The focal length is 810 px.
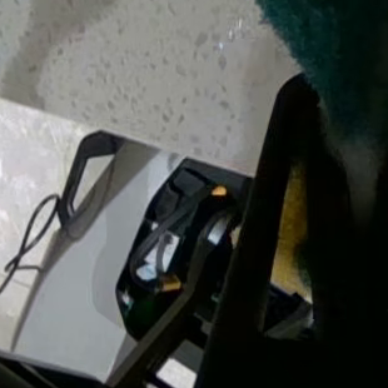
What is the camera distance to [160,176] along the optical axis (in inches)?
41.60

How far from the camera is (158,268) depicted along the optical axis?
1101mm

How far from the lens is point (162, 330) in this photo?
97.0 cm

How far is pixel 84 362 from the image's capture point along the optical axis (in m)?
1.198

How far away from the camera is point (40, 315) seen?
1211 millimetres

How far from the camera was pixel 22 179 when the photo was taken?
1425 millimetres

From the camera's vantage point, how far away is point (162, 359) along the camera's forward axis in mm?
988

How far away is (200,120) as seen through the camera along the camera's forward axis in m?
0.282

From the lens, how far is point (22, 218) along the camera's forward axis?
1.440 meters

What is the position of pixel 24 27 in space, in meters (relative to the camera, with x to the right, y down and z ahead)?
(-0.062, -0.062, 0.303)

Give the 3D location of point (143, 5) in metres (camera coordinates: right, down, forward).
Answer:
(-0.017, -0.065, 0.277)
